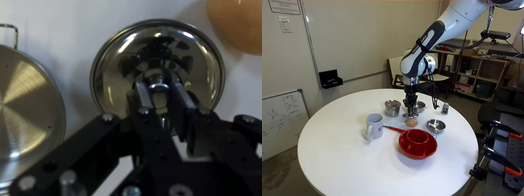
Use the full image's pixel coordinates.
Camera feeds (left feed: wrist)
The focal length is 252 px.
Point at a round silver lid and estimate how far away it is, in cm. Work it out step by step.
Position in the image: (113, 65)
Opposite edges: (90, 73), (222, 60)
Apparent span = √((222 − 90)² + (73 − 60)²) = 133 px
True span ≈ 9.2 cm
Distance from the camera = focal length × true span ÷ apparent span = 252 × 9.2 ÷ 133 = 17.4 cm
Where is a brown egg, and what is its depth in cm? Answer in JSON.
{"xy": [250, 14], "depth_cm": 15.7}
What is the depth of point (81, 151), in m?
0.099
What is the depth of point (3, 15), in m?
0.176
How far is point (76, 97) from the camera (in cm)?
19.1
